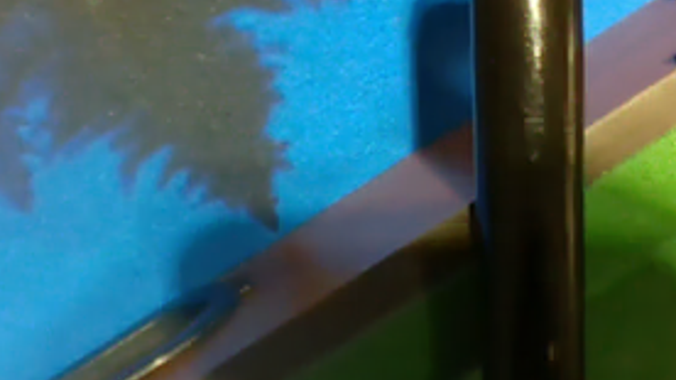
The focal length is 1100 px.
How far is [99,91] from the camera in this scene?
0.260 m

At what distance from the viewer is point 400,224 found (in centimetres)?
21.9

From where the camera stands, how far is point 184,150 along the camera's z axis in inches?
10.41

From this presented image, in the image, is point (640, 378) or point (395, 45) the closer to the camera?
point (640, 378)

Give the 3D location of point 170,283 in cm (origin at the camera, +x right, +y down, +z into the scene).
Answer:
(-4.1, 2.2, 26.7)

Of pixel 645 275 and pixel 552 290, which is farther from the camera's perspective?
pixel 645 275

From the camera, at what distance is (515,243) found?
18.6 cm

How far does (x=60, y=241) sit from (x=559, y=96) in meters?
0.130

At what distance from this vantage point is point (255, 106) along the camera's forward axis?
26.6 cm

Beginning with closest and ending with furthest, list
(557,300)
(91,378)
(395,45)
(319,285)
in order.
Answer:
1. (557,300)
2. (319,285)
3. (91,378)
4. (395,45)

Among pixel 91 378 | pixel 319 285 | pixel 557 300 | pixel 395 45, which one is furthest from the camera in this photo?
pixel 395 45

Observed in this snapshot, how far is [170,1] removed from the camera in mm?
260

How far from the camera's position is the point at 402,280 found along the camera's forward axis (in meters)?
0.204

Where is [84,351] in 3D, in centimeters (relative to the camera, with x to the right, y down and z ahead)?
(-6.1, 3.9, 26.5)

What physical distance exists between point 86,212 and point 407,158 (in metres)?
0.079

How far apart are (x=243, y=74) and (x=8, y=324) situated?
0.081 meters

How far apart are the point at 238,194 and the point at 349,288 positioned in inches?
2.79

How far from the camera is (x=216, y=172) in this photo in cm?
26.6

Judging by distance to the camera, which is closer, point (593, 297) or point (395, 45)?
point (593, 297)

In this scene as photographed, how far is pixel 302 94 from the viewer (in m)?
0.268

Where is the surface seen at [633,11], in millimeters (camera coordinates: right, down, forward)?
(74, -45, 280)

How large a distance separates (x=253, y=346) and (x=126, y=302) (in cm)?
7.3
